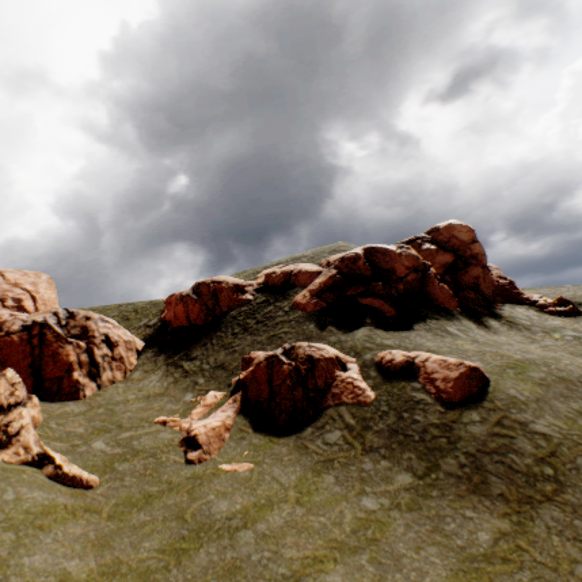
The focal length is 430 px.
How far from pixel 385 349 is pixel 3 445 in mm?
19208

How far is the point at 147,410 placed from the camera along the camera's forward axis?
82.1ft

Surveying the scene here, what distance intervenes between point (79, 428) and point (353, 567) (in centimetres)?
1512

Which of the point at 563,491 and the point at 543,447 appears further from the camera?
the point at 543,447

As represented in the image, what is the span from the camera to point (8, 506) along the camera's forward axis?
14.7 m

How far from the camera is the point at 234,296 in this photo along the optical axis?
1394 inches

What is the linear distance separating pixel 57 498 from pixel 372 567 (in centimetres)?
1110

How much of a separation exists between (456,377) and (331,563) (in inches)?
419

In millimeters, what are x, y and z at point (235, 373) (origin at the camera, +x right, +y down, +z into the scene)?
(-3607, 5110, 27542)

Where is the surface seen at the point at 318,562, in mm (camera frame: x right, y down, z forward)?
(714, 8318, 14564)

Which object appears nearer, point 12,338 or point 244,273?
point 12,338

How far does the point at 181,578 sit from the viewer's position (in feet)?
45.0

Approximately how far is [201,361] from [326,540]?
16.6m

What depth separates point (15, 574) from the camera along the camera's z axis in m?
12.5

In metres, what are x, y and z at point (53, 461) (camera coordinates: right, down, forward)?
(-9.84, 7.04, 17.60)

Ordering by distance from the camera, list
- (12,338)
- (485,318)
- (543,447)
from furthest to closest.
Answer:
1. (485,318)
2. (12,338)
3. (543,447)

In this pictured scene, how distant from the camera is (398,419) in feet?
68.8

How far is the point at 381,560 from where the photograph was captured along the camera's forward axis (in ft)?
48.4

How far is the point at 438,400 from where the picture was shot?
70.4 feet

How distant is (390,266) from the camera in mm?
32433

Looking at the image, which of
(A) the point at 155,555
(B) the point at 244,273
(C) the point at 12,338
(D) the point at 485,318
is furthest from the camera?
(B) the point at 244,273

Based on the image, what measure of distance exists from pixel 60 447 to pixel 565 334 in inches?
1320

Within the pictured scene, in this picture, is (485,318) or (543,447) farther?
(485,318)
